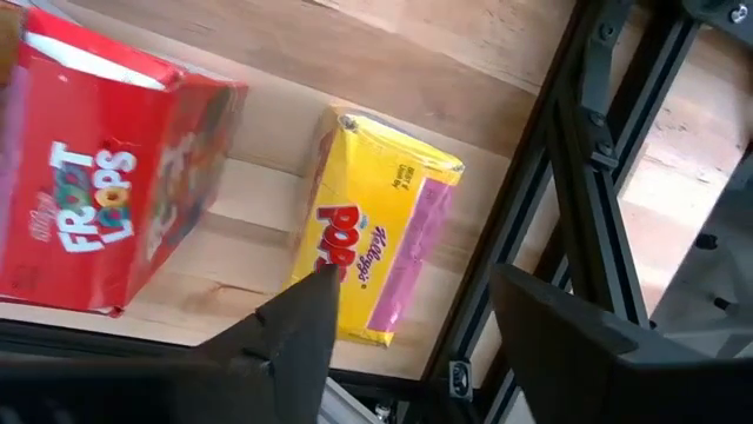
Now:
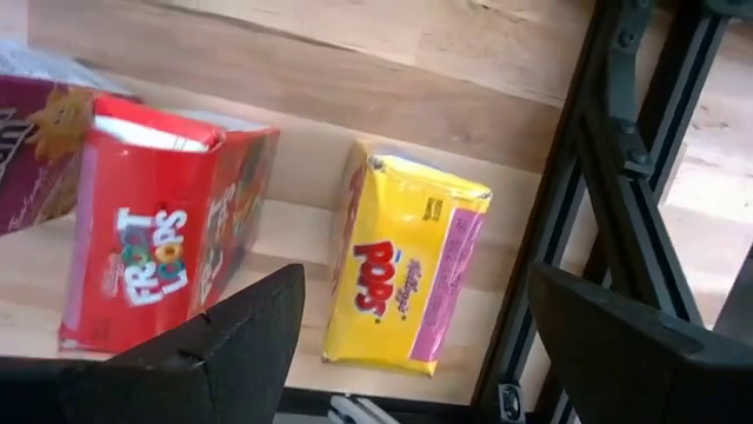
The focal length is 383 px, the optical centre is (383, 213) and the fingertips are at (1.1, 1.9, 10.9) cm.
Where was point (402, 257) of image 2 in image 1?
[368, 223]
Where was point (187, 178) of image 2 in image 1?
[137, 117]
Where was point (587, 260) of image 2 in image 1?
[546, 247]
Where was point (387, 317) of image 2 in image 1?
[347, 284]
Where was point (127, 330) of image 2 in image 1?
[58, 281]
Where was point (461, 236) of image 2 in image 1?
[429, 207]
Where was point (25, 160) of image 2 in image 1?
out of view
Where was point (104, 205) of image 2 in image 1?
[35, 136]
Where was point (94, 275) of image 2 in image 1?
[20, 215]
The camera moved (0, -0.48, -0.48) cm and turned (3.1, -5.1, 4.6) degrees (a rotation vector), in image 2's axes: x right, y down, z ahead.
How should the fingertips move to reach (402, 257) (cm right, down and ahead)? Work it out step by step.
In image 1: (368, 223)
Lens distortion: small
With the camera's turn undone = (368, 223) rotated by (-3.1, 5.1, -4.6) degrees = (404, 244)
Parallax in y = 244 - 257 = -13 px
Pixels from centre = 244 - 213 = 31 px
Depth = (focal length * move down - pixels from centre * move ahead) / parallax = (383 * (-0.48) - 31 * (-0.48)) / (-13) = (-183.84 - (-14.88)) / (-13) = -168.96 / (-13) = 13.0 cm
Right of the camera = (x - centre x) * depth / focal length = (402 - 383) * 13.0 / 383 = 0.6 cm
Down from the camera = (y - centre y) * depth / focal length = (257 - 213) * 13.0 / 383 = 1.5 cm
Offset = (right, down, depth) - fingertips = (0.6, 1.5, 13.0) - (1.1, 1.9, 10.9) = (-0.5, -0.4, 2.1) cm
Would closing now pinch that exact spot? no
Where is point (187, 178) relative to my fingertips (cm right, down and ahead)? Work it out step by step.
In image 1: (137, 117)
Lens distortion: small
With the camera's turn undone = (137, 117) rotated by (-3.1, 5.1, -4.6) degrees = (179, 160)
Parallax in y = 160 - 178 = -18 px
Pixels from centre = 160 - 213 = -53 px
Depth = (focal length * move down - pixels from centre * move ahead) / parallax = (383 * (-0.48) - (-53) * (-0.48)) / (-18) = (-183.84 - 25.44) / (-18) = -209.28 / (-18) = 11.6 cm
Right of the camera = (x - centre x) * depth / focal length = (187 - 383) * 11.6 / 383 = -5.9 cm
Down from the camera = (y - centre y) * depth / focal length = (178 - 213) * 11.6 / 383 = -1.1 cm
Offset = (right, down, depth) - fingertips = (-5.9, -1.1, 11.6) - (1.1, 1.9, 10.9) = (-7.0, -3.0, 0.7) cm
Would closing now pinch that exact spot? no
